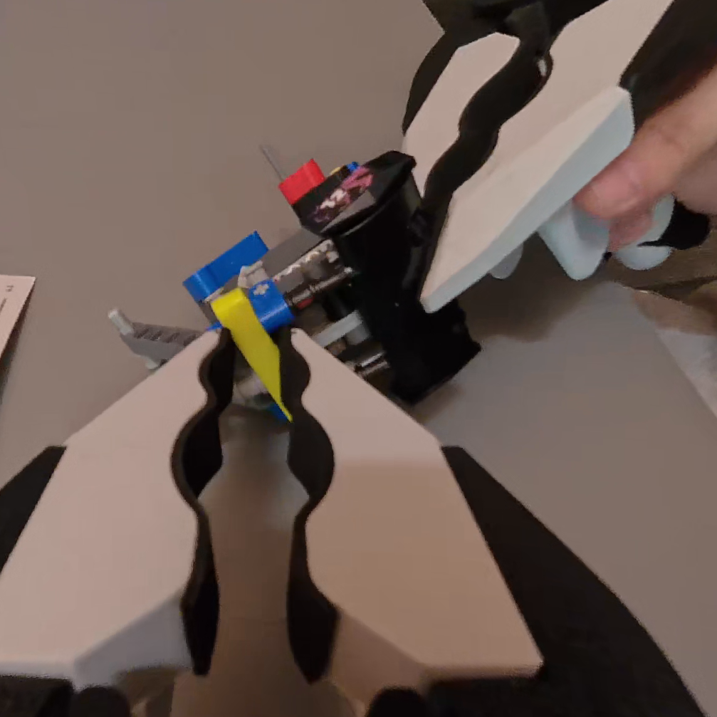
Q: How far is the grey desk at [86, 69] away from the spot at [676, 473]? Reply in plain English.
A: 13.0 inches or so.
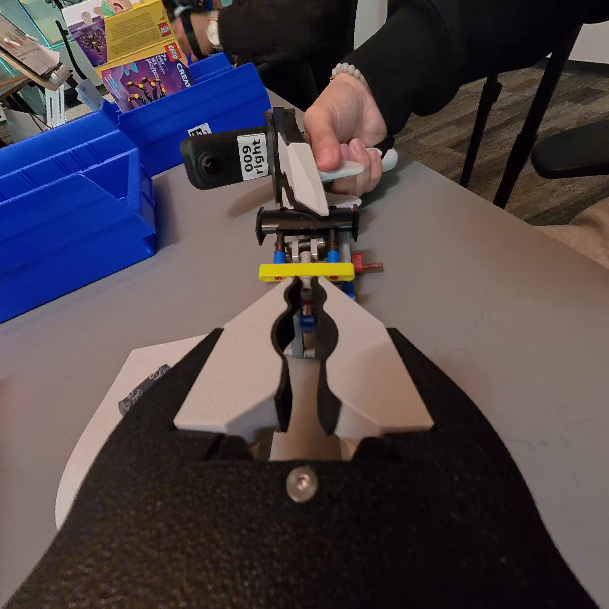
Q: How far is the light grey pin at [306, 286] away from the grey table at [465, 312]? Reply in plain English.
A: 4.9 inches or so.
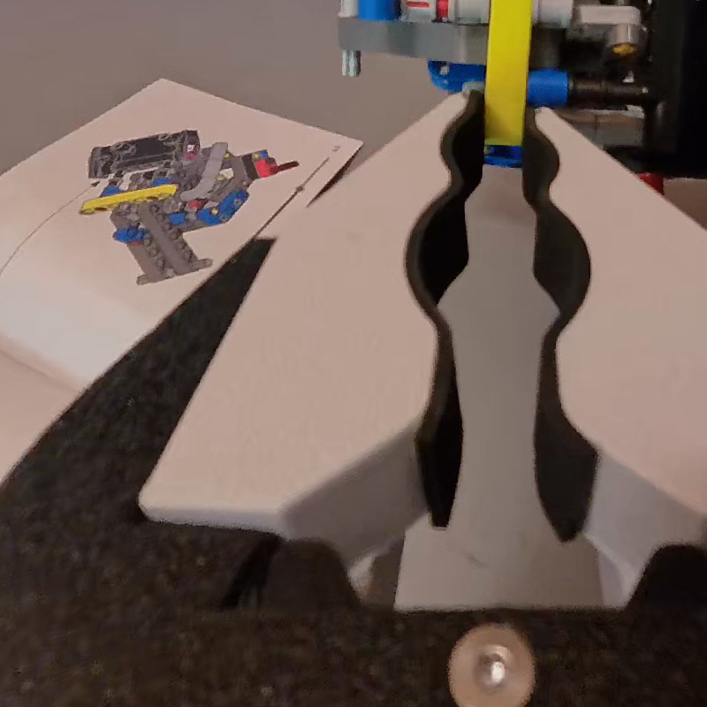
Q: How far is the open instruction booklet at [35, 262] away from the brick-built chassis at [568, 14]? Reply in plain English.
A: 8.0 inches or so.
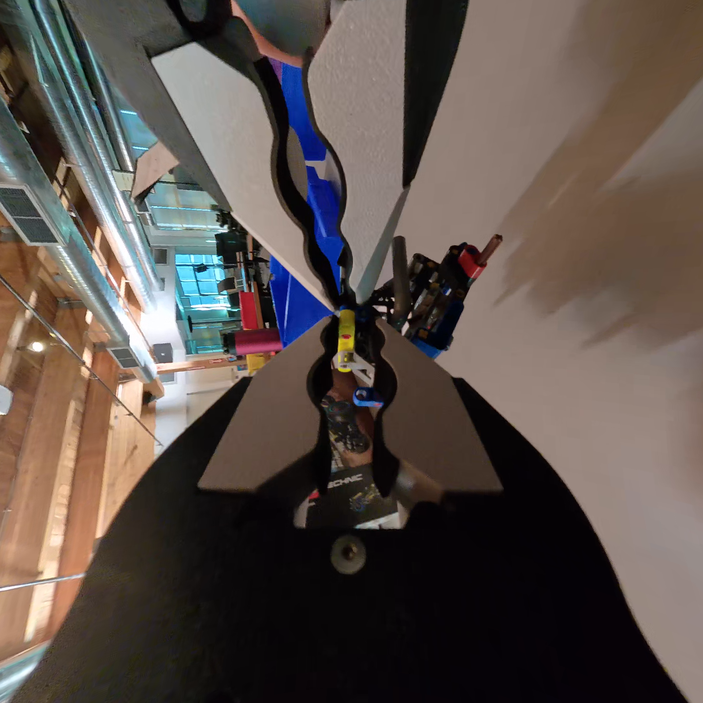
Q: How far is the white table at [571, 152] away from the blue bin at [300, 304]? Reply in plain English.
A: 17.3 inches or so.
